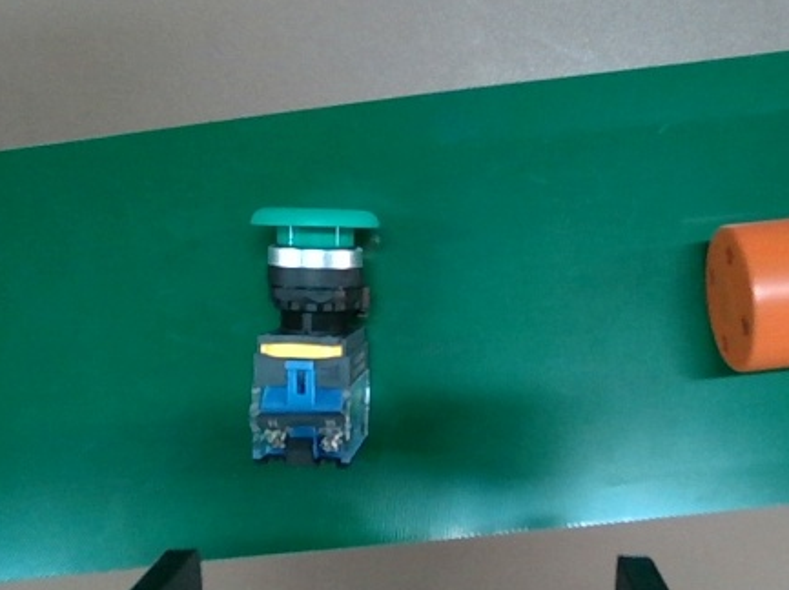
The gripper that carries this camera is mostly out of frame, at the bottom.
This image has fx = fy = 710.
Operator: Please find the distance between the green tray at (70, 290) and the gripper's fingertips.
A: 7.1 centimetres
B: 15.6 centimetres
C: 10.5 centimetres
D: 23.2 centimetres
Robot: B
